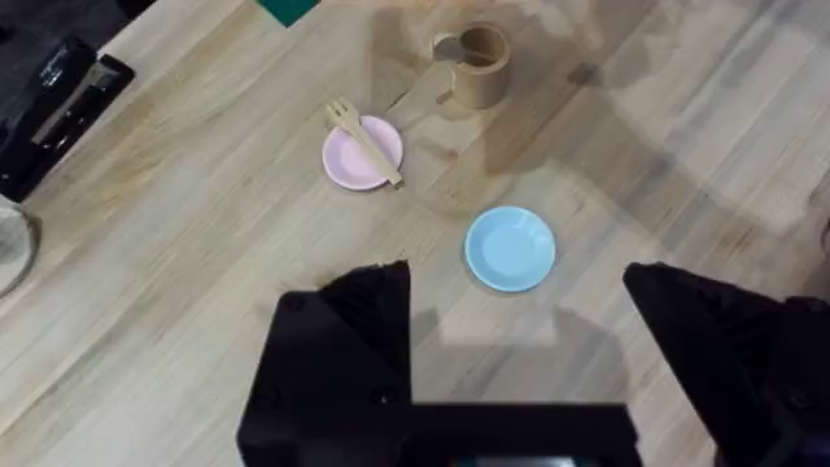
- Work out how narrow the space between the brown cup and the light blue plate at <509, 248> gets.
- 11 cm
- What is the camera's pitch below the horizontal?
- 72°
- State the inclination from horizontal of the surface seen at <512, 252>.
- 1°
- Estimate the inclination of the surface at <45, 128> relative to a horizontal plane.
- 88°
